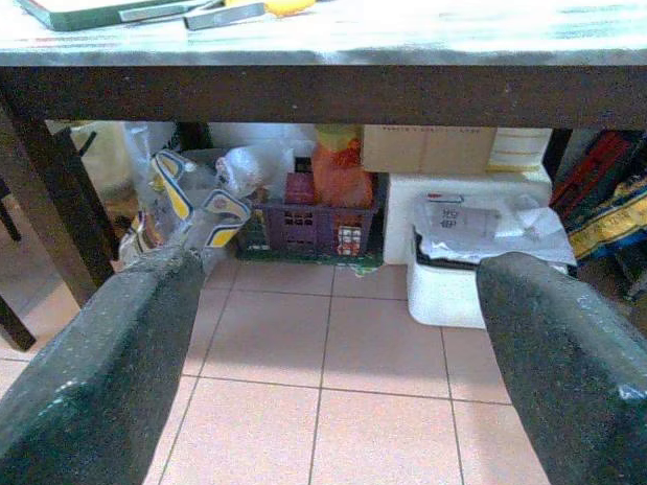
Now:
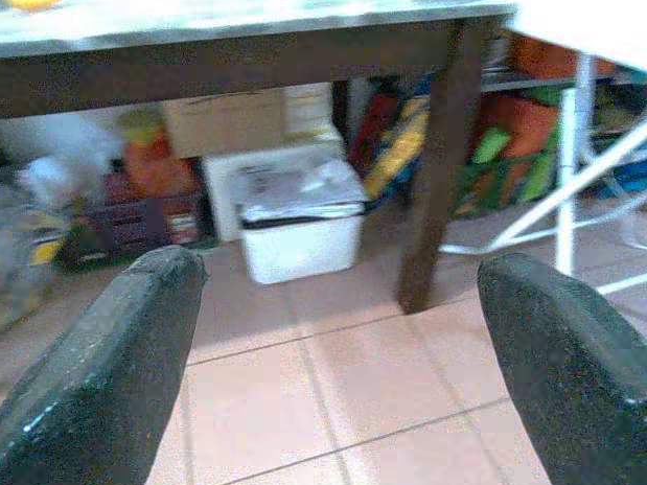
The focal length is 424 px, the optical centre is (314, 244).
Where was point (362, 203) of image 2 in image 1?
[566, 266]
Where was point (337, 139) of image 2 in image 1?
[545, 181]
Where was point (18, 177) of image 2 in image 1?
[216, 162]
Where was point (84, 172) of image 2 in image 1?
[271, 167]
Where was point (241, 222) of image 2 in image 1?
[419, 255]
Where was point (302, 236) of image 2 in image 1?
hidden
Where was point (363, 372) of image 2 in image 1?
[522, 468]
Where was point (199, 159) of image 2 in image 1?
[384, 175]
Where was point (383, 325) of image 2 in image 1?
hidden
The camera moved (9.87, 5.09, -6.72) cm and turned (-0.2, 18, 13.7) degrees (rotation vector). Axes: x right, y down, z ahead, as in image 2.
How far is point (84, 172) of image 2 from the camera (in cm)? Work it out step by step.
In image 1: (271, 167)
Lens distortion: small
With the camera's turn undone = (271, 167) rotated by (0.2, -18, -13.7) degrees = (109, 189)
Shift in x = 109 − 84 = 25 px
Pixels from centre = 109 − 314 = -205 px
Depth = (focal length × move right − pixels from centre × move ahead) ÷ shift = (424 × 9.87 − (-205) × (-6.72)) ÷ 25 = (4184.88 − 1377.6) ÷ 25 = 2807.28 ÷ 25 = 112.3 cm
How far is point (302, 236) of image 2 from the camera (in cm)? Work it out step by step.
In image 1: hidden, so can't triangulate
Depth ≈ 99.8 cm
